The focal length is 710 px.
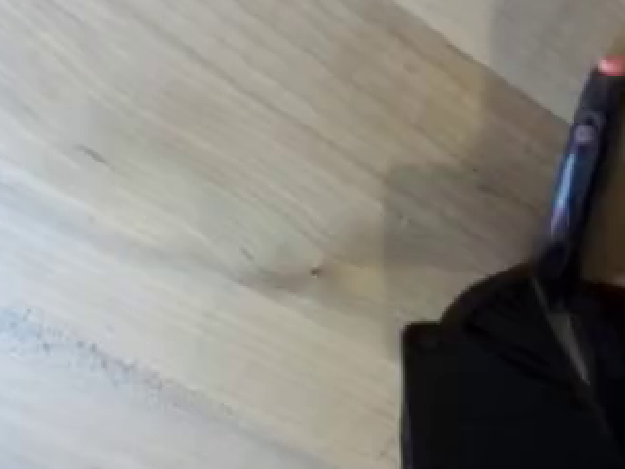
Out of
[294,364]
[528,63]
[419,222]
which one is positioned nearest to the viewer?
[528,63]

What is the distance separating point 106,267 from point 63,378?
0.047 m

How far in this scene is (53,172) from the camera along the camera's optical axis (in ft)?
0.650

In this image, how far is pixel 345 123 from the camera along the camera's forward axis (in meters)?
0.182

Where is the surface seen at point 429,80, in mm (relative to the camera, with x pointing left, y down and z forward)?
(-29, -38, 174)

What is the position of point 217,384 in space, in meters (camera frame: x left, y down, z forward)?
(0.030, 0.048, 0.230)

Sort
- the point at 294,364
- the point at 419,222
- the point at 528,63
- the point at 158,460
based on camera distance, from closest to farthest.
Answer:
the point at 528,63 → the point at 419,222 → the point at 294,364 → the point at 158,460

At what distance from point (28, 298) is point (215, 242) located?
2.42 inches

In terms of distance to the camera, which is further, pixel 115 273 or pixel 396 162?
pixel 115 273

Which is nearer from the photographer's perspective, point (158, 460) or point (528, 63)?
point (528, 63)

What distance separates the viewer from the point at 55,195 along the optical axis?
7.94 inches

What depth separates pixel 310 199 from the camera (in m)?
0.194

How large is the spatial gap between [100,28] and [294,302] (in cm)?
8.9

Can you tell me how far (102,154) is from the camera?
0.637ft

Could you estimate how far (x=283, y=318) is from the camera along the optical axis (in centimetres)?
21.4

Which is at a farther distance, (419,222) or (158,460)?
(158,460)

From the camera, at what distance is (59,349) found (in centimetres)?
22.9

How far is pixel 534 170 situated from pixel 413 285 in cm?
4.8

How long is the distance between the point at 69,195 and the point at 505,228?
0.390 feet

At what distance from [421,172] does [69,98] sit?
9.1 cm

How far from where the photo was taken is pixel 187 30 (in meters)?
0.175

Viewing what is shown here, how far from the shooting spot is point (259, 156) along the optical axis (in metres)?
0.189

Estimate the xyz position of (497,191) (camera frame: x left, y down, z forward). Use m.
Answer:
(-0.049, -0.011, 0.185)
